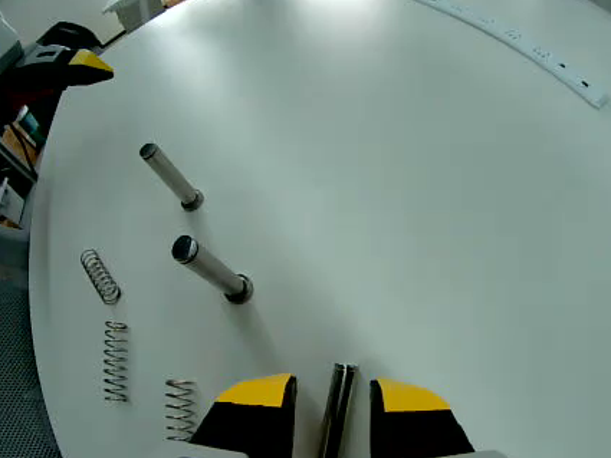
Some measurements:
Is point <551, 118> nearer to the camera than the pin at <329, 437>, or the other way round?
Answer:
It's the pin at <329, 437>.
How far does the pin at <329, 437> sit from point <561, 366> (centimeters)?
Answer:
About 12.6 centimeters apart.
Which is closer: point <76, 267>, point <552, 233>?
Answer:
Point <552, 233> is the nearer one.
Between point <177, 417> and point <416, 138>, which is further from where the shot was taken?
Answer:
Point <416, 138>.
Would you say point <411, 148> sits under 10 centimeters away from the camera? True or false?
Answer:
False
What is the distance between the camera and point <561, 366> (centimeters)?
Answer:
I'd say 10.6 centimeters.
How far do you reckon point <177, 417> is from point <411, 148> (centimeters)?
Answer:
roughly 21.4 centimeters
